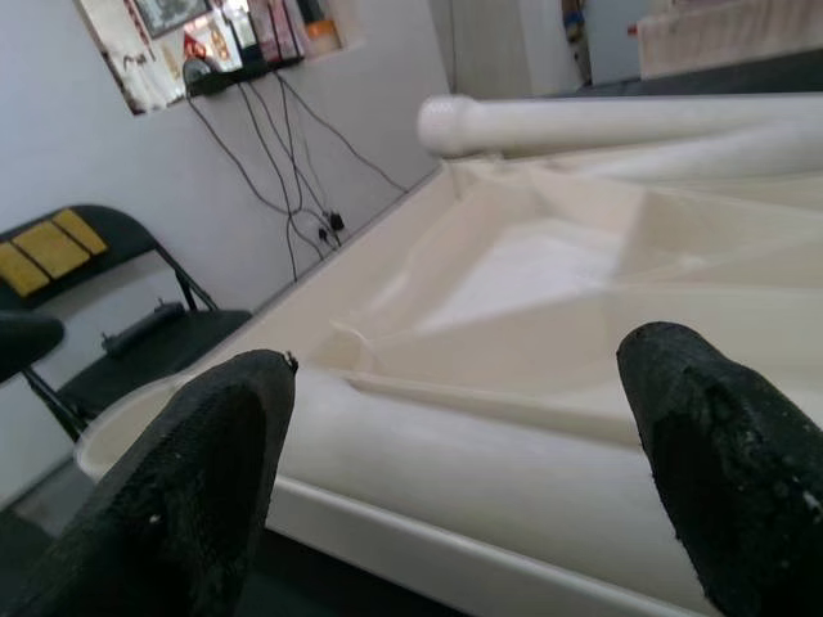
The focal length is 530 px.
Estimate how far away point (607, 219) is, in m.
0.318
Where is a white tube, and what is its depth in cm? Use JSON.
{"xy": [455, 125], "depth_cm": 43.1}
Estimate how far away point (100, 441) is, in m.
0.215
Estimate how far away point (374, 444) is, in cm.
18.2
